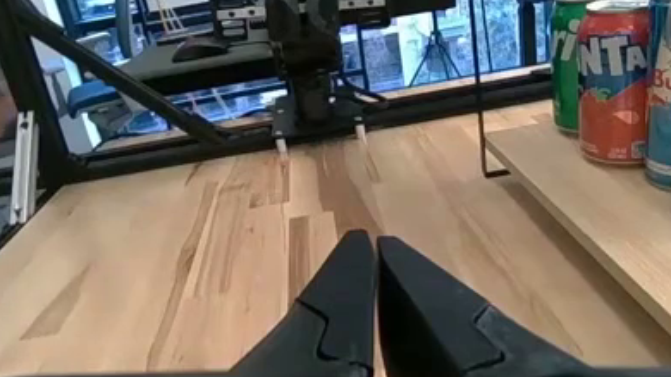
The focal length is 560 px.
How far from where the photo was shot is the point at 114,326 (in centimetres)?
43.3

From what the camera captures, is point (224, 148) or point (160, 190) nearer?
point (160, 190)

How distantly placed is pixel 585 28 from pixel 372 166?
0.290 metres

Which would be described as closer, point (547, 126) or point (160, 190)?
point (547, 126)

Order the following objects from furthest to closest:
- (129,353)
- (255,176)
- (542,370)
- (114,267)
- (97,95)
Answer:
(97,95) > (255,176) > (114,267) > (129,353) > (542,370)

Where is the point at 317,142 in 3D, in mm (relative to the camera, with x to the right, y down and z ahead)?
(-25, -64, 761)

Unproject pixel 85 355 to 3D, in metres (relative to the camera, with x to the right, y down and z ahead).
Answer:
(-0.181, 0.120, 0.406)

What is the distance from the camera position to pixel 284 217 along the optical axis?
1.834 feet

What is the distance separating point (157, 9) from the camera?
3298 mm

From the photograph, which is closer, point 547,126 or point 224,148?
point 547,126

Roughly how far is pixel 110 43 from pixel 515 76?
3196 mm

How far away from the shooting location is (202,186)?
26.57 inches

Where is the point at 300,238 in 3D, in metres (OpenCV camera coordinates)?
(-0.032, 0.045, 0.516)

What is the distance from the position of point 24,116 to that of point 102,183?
129 millimetres

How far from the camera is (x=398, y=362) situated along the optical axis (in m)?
0.086

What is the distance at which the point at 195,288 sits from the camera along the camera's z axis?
18.39 inches

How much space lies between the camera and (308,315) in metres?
0.072

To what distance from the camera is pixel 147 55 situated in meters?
1.321

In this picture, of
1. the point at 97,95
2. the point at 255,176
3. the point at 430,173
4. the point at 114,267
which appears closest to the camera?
the point at 114,267

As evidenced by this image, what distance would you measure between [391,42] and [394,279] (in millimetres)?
3416

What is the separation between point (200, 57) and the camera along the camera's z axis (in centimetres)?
115.4

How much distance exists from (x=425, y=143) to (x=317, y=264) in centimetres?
27.8

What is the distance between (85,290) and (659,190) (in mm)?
470
